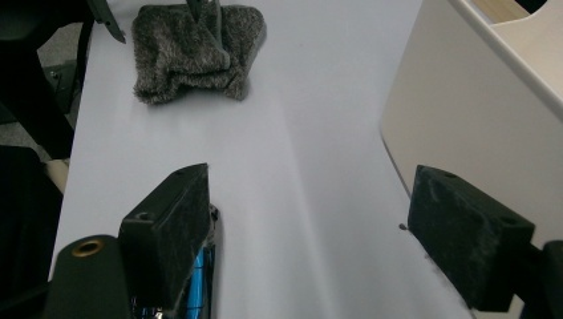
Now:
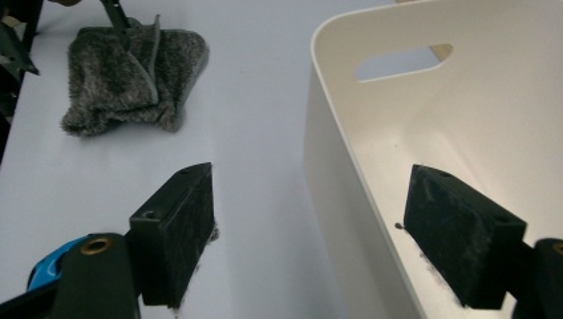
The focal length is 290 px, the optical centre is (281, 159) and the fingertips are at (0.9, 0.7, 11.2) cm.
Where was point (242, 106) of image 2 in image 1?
[306, 77]
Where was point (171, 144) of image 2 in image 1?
[239, 111]
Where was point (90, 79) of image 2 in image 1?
[166, 43]
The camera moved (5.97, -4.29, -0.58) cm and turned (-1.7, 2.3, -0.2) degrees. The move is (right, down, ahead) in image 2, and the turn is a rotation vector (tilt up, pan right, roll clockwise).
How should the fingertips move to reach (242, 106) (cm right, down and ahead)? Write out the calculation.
Same point in image 1: (306, 77)
Lens distortion: small
With the camera's turn undone = (306, 77) rotated by (1.7, -2.3, 0.2) degrees = (295, 68)
Shift in x = 295 − 242 = 53 px
Pixels from centre = 295 − 281 = 14 px
Depth = (focal length × move right − pixels from centre × move ahead) / shift = (290 × 5.97 − 14 × (-0.58)) / 53 = (1731.3 − (-8.12)) / 53 = 1739.42 / 53 = 32.8 cm
Right of the camera = (x − centre x) × depth / focal length = (242 − 281) × 32.8 / 290 = -4.4 cm
Down from the camera = (y − centre y) × depth / focal length = (106 − 159) × 32.8 / 290 = -6.0 cm
Offset = (right, down, depth) − fingertips = (-4.4, -6.0, 32.8) − (0.9, 0.7, 11.2) = (-5.3, -6.7, 21.6) cm
Between the fingers? no
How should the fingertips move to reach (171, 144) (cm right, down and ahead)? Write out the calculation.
Same point in image 1: (239, 111)
Lens distortion: small
With the camera's turn undone = (239, 111) rotated by (1.7, -2.3, 0.2) degrees = (227, 102)
Shift in x = 227 − 171 = 56 px
Pixels from centre = 227 − 281 = -54 px
Depth = (focal length × move right − pixels from centre × move ahead) / shift = (290 × 5.97 − (-54) × (-0.58)) / 56 = (1731.3 − 31.32) / 56 = 1699.98 / 56 = 30.4 cm
Right of the camera = (x − centre x) × depth / focal length = (171 − 281) × 30.4 / 290 = -11.5 cm
Down from the camera = (y − centre y) × depth / focal length = (144 − 159) × 30.4 / 290 = -1.6 cm
Offset = (right, down, depth) − fingertips = (-11.5, -1.6, 30.4) − (0.9, 0.7, 11.2) = (-12.4, -2.3, 19.2) cm
Between the fingers? no
